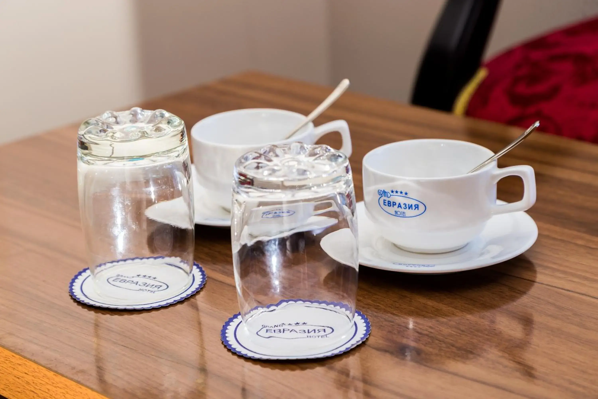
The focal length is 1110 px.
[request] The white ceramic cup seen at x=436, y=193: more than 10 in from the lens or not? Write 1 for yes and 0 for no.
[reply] 1
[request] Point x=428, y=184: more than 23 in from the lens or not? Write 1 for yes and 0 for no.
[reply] 1
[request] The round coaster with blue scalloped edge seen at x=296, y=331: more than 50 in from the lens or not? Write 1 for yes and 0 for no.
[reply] 0
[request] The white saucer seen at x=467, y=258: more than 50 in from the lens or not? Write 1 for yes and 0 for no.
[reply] 0
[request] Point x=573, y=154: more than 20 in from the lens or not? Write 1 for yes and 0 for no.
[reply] 1
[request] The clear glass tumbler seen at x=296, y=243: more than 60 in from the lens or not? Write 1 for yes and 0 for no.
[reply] 0
